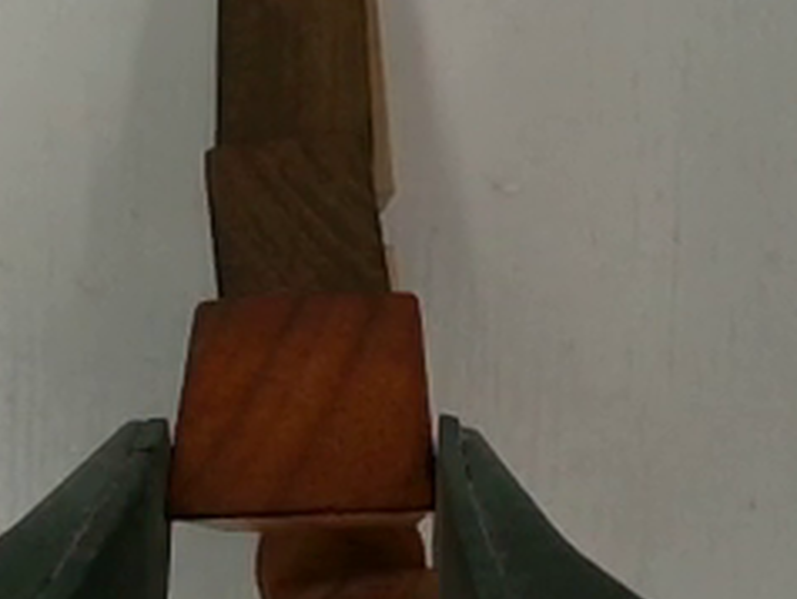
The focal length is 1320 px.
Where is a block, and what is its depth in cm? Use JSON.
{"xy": [303, 393], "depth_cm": 15.5}
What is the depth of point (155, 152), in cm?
29.8
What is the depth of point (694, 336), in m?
0.30
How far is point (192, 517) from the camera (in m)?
0.14
